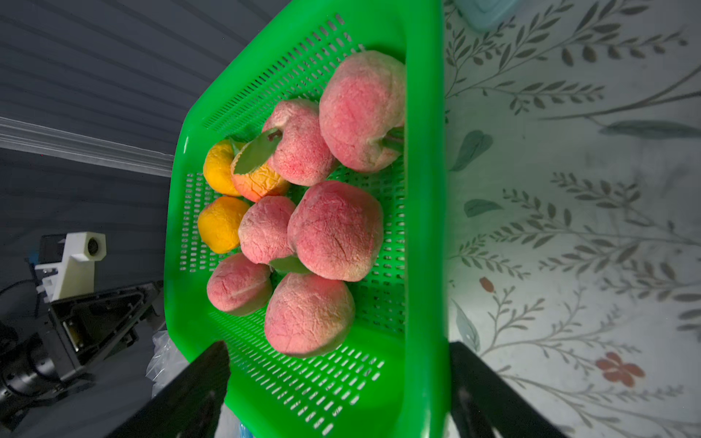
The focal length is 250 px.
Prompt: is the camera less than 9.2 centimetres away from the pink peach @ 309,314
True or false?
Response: False.

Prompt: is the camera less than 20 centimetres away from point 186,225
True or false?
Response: False.

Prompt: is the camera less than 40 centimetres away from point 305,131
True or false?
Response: True.

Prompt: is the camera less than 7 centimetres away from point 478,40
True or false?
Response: False.

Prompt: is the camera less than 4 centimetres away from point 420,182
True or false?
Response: False.

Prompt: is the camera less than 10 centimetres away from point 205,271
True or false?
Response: False.

